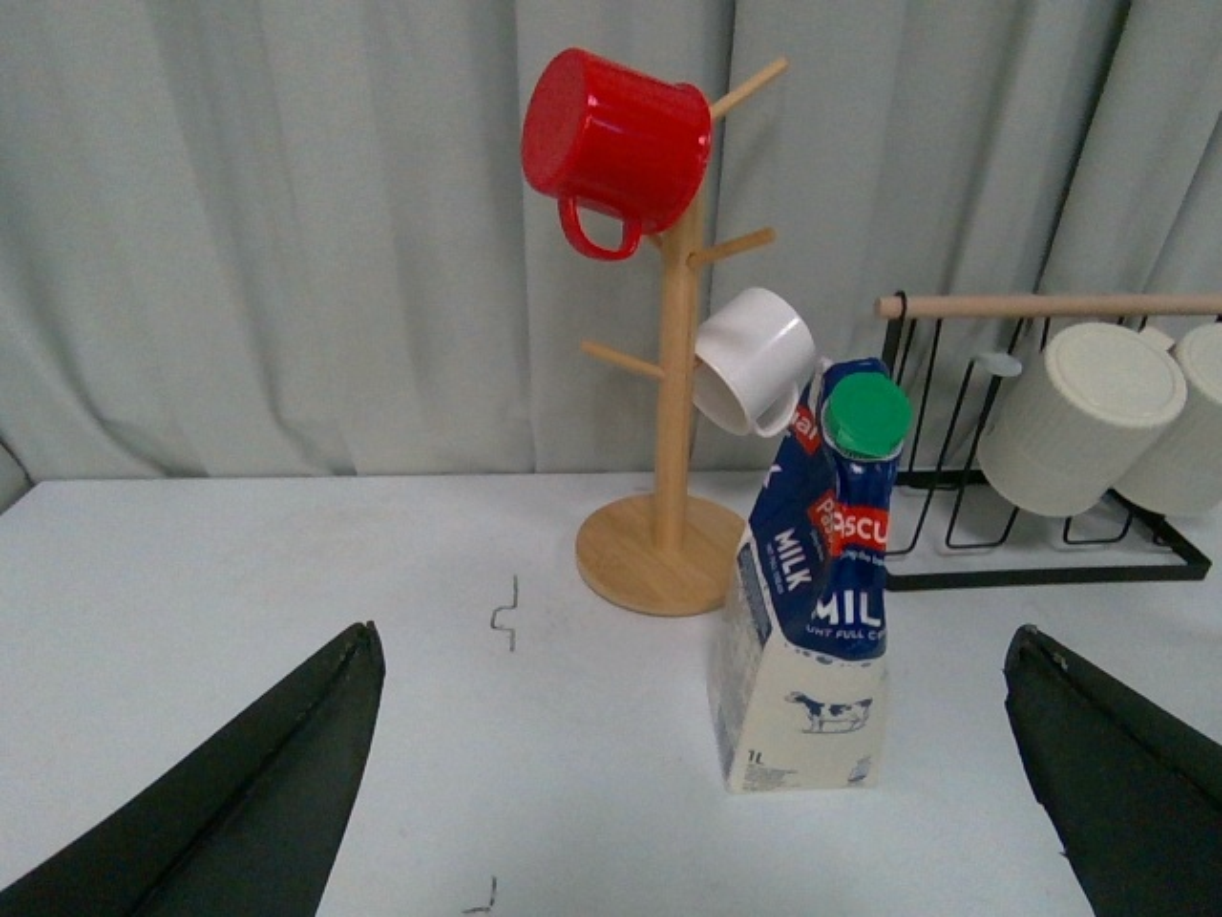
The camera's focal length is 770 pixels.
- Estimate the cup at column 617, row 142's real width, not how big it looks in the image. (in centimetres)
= 8.7
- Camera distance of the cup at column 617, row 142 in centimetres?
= 33.3
